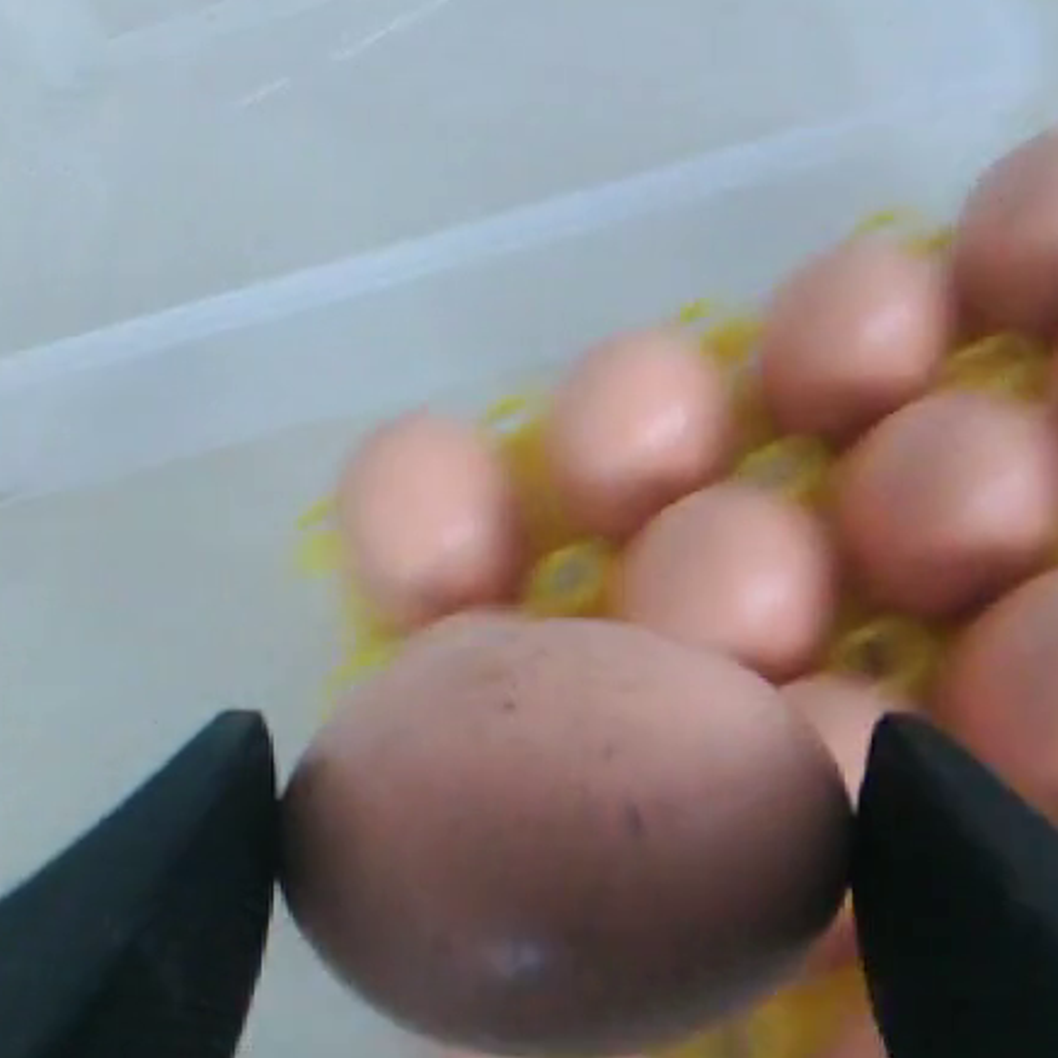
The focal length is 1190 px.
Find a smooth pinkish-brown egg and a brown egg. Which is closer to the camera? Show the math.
Smooth pinkish-brown egg: at (640, 422), depth ≈ 25.5 cm
Brown egg: at (952, 495), depth ≈ 22.4 cm
Depths: 22.4 < 25.5
Closer to the camera: brown egg
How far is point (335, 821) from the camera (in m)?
0.103
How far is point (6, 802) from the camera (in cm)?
31.7
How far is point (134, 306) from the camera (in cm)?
42.4
